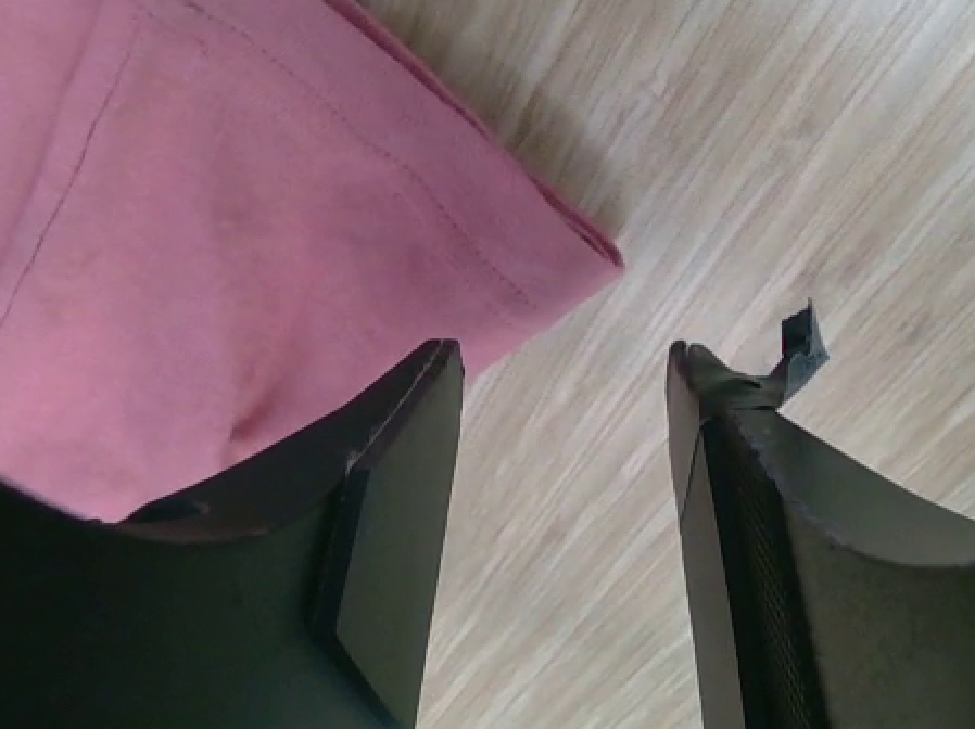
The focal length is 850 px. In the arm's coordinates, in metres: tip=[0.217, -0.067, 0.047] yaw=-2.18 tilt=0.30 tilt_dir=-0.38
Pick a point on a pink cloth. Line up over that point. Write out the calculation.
Pink cloth: at (185, 198)
Where the gripper would land: (573, 267)
Error right in the picture ≈ -0.081 m
Error up in the picture ≈ 0.012 m
Picture right, in the arm's axes = (cos(yaw), sin(yaw)) = (cos(-2.18), sin(-2.18)) = (-0.572, -0.820)
Picture up, in the arm's axes = (-sin(yaw), cos(yaw)) = (0.820, -0.572)
Move = error right × picture right + error up × picture up = -0.081 × (-0.572, -0.820) + 0.012 × (0.820, -0.572) = (0.056, 0.060) m
Goal = tip + move = (0.217, -0.067) + (0.056, 0.060) = (0.273, -0.007) m
Length of the move = √(0.056² + 0.060²) = 0.082 m
Lined up before the move (within 0.02 m)? 0.082 ≥ 0.02, so no
